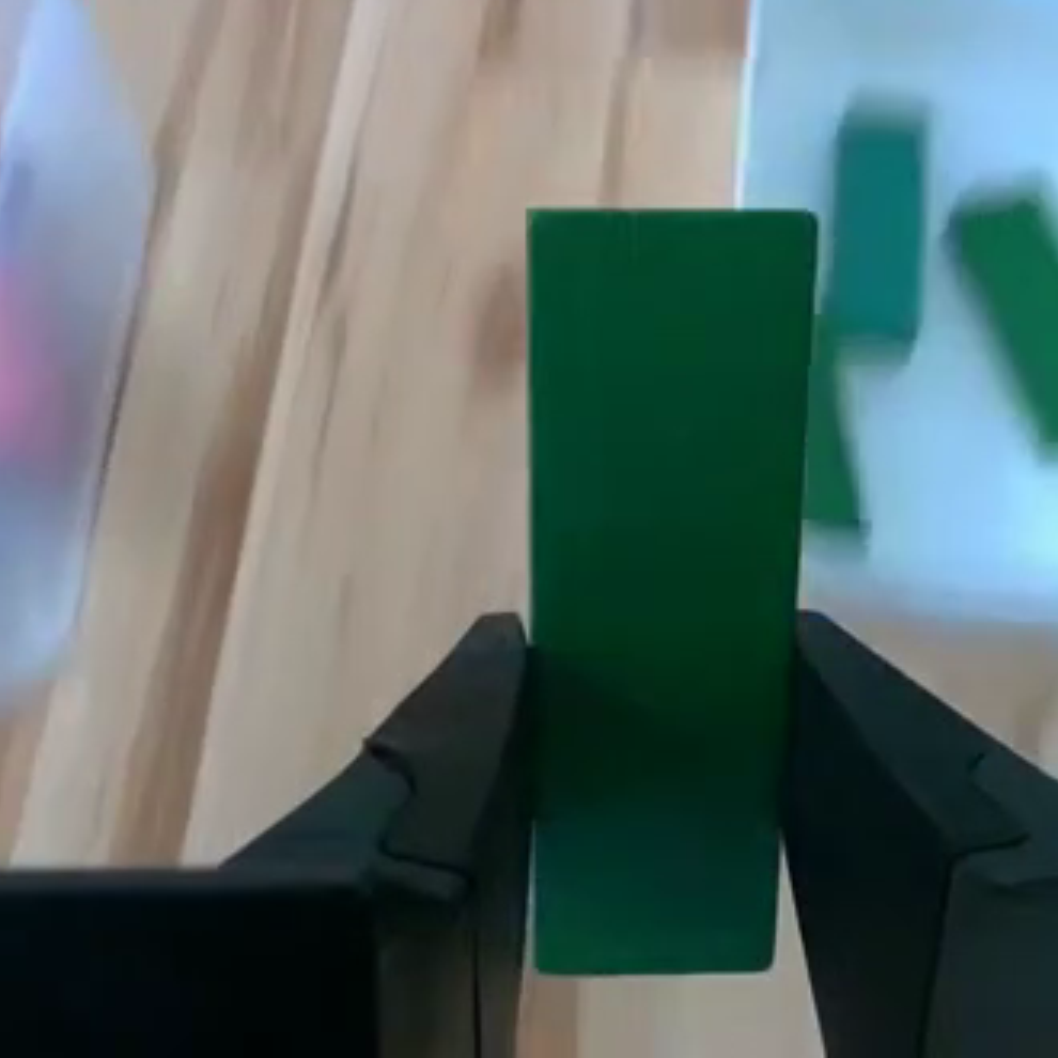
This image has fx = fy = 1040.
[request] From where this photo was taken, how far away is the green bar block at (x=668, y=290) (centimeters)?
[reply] About 8.9 cm.
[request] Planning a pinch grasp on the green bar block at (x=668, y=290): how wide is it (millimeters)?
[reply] About 24 mm.
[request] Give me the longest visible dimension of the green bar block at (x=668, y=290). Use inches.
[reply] About 2.9 in.
